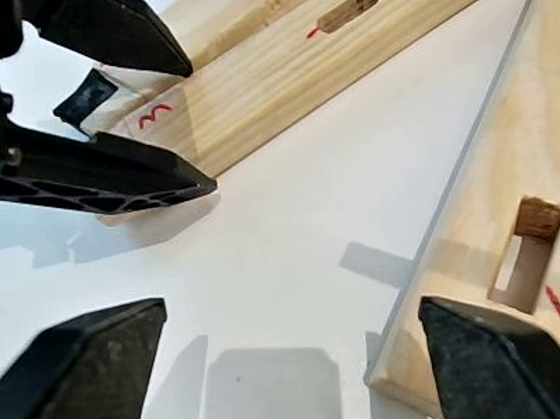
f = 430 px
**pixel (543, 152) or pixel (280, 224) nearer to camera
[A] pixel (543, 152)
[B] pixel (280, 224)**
A

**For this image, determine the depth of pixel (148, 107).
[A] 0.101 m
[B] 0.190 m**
B

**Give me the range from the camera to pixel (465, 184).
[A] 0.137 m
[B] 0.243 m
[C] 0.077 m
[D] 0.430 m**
A

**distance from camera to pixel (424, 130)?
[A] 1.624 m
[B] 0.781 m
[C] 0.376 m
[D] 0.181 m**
D

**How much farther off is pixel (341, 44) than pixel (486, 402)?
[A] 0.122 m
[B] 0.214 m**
A

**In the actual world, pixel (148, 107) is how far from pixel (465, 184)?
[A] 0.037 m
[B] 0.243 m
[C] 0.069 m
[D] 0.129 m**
D

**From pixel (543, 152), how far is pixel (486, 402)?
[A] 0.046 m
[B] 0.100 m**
B

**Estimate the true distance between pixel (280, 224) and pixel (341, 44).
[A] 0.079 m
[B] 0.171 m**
A

